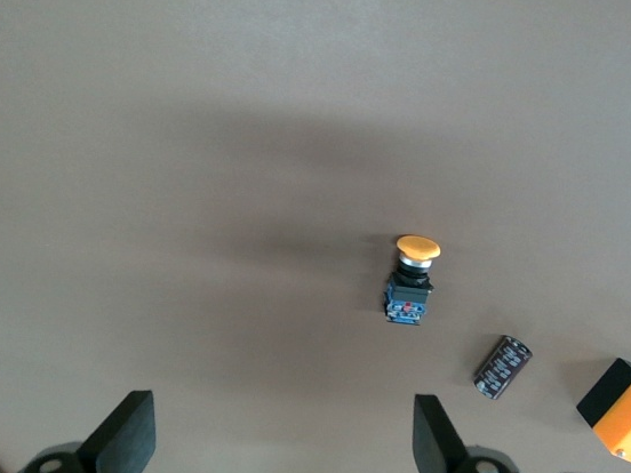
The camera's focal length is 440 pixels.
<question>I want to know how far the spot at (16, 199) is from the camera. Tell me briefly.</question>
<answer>Estimated at 15.7 inches.</answer>
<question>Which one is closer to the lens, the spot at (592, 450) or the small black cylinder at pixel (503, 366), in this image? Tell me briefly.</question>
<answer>The small black cylinder at pixel (503, 366).</answer>
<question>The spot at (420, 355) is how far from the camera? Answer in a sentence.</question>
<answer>The depth is 18.1 inches.</answer>
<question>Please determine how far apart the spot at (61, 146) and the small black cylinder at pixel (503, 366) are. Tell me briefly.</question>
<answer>roughly 18.1 inches</answer>
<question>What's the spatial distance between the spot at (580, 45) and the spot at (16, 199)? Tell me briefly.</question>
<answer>Straight line: 19.7 inches.</answer>
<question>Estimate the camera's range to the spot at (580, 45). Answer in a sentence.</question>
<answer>It's about 14.0 inches away.</answer>
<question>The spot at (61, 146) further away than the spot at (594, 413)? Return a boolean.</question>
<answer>False</answer>
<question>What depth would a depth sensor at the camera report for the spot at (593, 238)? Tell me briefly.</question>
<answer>16.3 inches, roughly.</answer>
